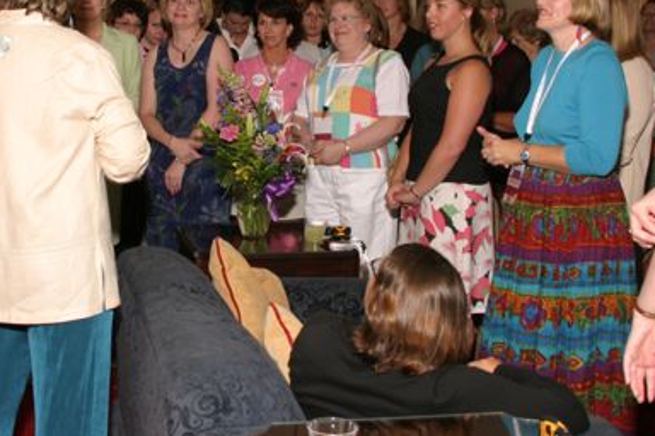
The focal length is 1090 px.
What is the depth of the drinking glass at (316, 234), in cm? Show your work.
Edge pixels: (315, 221), (315, 250)
Actual size ≈ 10.7 cm
Apparent size = 250 - 221 = 29 px
Depth = focal length · actual size / apparent size = 1090 · 10.7 / 29 = 402.2 cm
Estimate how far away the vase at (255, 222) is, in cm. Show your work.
Edge pixels: (252, 199), (252, 239)
Actual size ≈ 14.6 cm
Apparent size = 239 - 199 = 40 px
Depth = focal length · actual size / apparent size = 1090 · 14.6 / 40 = 397.9 cm
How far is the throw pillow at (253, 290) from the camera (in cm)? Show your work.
Edge pixels: (215, 240), (288, 309)
Actual size ≈ 24.9 cm
Apparent size = √((288 - 215)² + (309 - 240)²) = 100 px
Depth = focal length · actual size / apparent size = 1090 · 24.9 / 100 = 271.4 cm
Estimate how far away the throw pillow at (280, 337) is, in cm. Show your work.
Edge pixels: (272, 302), (287, 381)
Actual size ≈ 17.2 cm
Apparent size = √((287 - 272)² + (381 - 302)²) = 80 px
Depth = focal length · actual size / apparent size = 1090 · 17.2 / 80 = 234.3 cm
